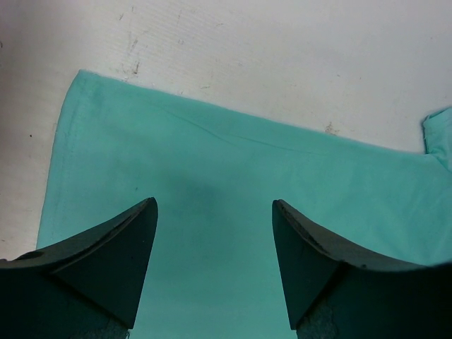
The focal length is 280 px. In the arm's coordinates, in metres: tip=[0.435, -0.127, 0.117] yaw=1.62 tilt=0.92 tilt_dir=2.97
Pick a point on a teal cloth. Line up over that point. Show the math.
Teal cloth: pixel (214, 164)
Going straight down, the gripper lands at: (189, 191)
Error right in the image: about 0.022 m
Error up in the image: about 0.025 m
Image right, in the arm's axes = (cos(yaw), sin(yaw)) = (cos(1.62), sin(1.62)) = (-0.049, 0.999)
Image up, in the arm's axes = (-sin(yaw), cos(yaw)) = (-0.999, -0.049)
Move = error right * image right + error up * image up = 0.022 * (-0.049, 0.999) + 0.025 * (-0.999, -0.049) = (-0.026, 0.021) m
Target = tip + move = (0.435, -0.127) + (-0.026, 0.021) = (0.409, -0.106) m
Length of the move = sqrt((-0.026)^2 + 0.021^2) = 0.033 m
Lined up before moving (within 0.02 m)? 0.033 >= 0.02, so no
